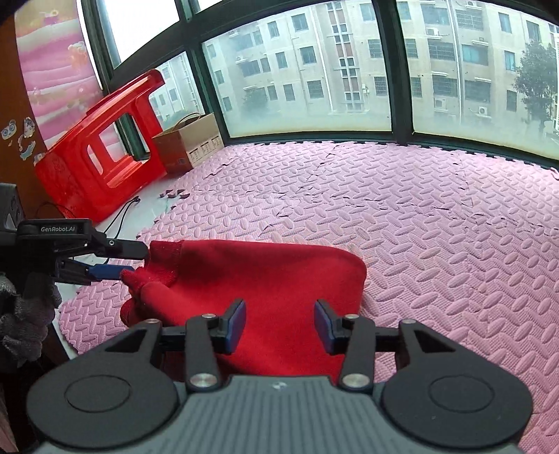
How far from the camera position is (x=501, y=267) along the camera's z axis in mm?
224

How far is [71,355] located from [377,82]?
0.85 meters

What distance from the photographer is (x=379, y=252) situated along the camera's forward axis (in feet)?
0.99

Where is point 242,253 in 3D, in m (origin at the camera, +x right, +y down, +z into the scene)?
(-0.035, 0.011, 0.249)

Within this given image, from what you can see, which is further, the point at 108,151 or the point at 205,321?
the point at 108,151

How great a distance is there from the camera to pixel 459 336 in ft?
0.61

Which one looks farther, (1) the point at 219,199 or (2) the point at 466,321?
(1) the point at 219,199

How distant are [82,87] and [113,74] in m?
0.17

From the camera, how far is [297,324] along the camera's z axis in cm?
20.0

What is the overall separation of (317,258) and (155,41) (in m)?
1.02

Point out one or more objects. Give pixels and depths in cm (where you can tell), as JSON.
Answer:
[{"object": "red knit garment", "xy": [265, 279], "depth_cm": 23.7}, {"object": "pink foam mat", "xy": [419, 223], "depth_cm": 32.4}, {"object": "cardboard box", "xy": [188, 147], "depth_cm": 72.1}, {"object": "red plastic stool", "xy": [101, 165]}]

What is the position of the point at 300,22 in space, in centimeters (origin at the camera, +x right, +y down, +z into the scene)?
(5.8, -58.1, 50.5)

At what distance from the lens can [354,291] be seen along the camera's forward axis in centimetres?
22.5

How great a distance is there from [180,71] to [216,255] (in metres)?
0.87

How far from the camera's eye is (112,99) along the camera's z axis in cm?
61.2

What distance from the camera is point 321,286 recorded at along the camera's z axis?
222mm

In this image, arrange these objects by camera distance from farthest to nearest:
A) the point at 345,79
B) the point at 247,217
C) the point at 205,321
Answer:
the point at 345,79 → the point at 247,217 → the point at 205,321

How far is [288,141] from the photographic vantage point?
73.2cm
